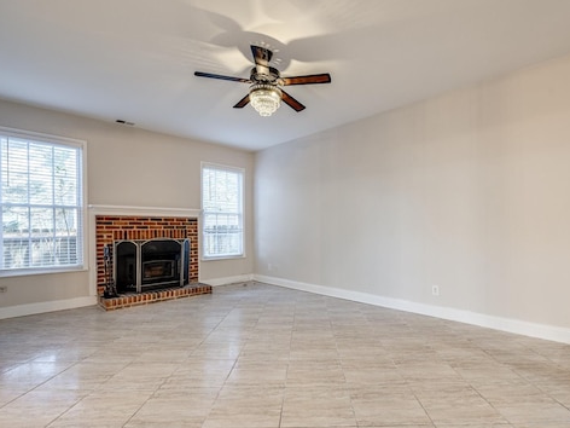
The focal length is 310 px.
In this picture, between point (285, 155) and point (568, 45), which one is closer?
point (568, 45)

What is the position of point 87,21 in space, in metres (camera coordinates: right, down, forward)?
(-1.57, -1.55, 2.82)

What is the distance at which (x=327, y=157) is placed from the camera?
5408 mm

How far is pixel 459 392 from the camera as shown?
2051mm

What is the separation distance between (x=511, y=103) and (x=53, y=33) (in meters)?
4.47

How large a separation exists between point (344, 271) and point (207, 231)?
2915 millimetres

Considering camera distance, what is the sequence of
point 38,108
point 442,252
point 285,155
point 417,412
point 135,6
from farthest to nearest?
1. point 285,155
2. point 38,108
3. point 442,252
4. point 135,6
5. point 417,412

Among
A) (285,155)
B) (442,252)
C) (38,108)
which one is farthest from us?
(285,155)

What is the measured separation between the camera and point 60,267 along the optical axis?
4870mm

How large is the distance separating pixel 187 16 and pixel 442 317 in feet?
13.6

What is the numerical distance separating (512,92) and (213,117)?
3934 millimetres

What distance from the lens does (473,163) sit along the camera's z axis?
3565mm

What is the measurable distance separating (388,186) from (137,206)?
13.5 feet

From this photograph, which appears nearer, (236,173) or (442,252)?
(442,252)

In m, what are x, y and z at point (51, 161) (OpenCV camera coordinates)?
(-3.29, -0.73, 4.91)

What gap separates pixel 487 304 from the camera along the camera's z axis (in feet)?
11.1

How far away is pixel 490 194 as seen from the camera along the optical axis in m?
3.41

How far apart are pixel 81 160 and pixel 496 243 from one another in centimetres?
585

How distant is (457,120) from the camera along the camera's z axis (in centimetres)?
374

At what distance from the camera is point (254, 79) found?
294 centimetres

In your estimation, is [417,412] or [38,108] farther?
[38,108]

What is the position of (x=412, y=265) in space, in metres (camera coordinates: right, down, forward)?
(1.78, 0.72, 4.14)

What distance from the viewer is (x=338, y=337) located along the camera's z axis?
327 centimetres
